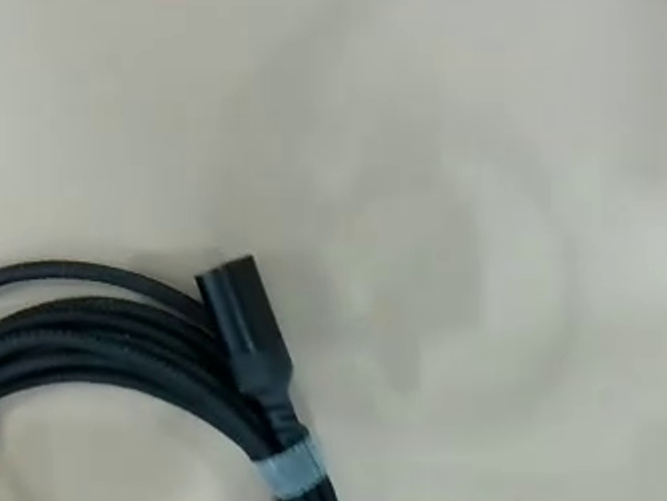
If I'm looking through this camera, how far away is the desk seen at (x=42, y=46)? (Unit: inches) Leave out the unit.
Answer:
6.6
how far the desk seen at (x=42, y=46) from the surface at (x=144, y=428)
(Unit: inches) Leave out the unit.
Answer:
4.0
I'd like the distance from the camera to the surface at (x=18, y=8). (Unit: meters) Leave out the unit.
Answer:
0.165
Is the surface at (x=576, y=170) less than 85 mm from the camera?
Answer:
no
